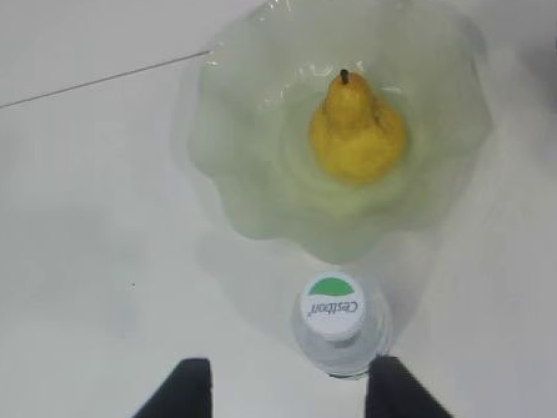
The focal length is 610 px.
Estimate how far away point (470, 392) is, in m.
0.44
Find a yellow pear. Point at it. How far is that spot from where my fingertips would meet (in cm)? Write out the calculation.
Where the fingertips would meet: at (286, 402), depth ~ 12.0 cm
Yellow pear: at (359, 135), depth ~ 43.0 cm
Forward = object depth - fingertip depth = 43.0 - 12.0 = 31.0 cm
Right of the fingertips ~ 5.6 cm
Down from the fingertips ~ -10.5 cm
Total distance = sqrt(forward**2 + right**2 + down**2) = sqrt(31.0**2 + 5.6**2 + (-10.5)**2) = 33.2 cm
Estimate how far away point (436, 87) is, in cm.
47.3
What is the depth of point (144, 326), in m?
0.49
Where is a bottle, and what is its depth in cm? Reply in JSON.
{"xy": [342, 316], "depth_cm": 28.9}
